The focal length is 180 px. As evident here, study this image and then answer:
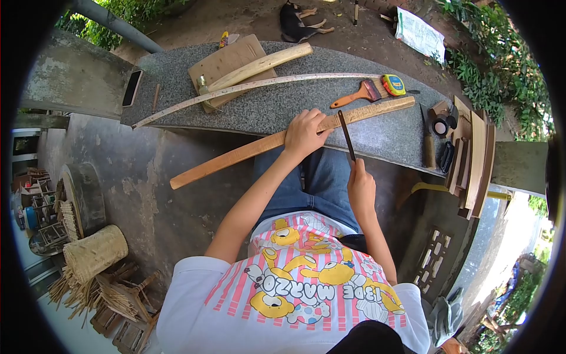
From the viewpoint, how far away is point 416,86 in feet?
1.377

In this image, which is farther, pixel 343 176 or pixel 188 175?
pixel 343 176

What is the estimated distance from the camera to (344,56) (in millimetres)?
424

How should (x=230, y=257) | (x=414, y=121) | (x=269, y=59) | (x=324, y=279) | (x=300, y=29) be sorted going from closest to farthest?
(x=324, y=279), (x=230, y=257), (x=269, y=59), (x=414, y=121), (x=300, y=29)

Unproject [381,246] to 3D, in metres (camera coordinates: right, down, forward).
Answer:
(0.225, 0.156, 0.362)

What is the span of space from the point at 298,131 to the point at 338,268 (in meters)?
0.291

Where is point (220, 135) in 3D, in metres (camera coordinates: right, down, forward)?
(-0.391, -0.262, 1.009)

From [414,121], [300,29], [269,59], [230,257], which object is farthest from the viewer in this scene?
[300,29]

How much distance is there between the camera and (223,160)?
17.17 inches

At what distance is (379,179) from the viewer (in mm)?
1058

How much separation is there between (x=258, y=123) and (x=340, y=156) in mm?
258

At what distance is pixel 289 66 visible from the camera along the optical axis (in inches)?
17.10

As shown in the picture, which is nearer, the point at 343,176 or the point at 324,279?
the point at 324,279

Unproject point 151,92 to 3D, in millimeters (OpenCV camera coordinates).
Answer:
(-476, -309, 450)

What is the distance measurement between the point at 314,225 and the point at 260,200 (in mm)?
146

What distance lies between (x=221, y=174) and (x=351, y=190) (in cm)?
85.4

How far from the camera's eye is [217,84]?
0.392m

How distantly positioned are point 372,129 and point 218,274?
1.622ft

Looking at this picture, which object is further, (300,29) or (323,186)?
(300,29)

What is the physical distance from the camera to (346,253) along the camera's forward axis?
10.78 inches

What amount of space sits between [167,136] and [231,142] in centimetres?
52.3

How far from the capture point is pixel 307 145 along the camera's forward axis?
398 millimetres

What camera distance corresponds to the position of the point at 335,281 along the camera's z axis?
0.725ft
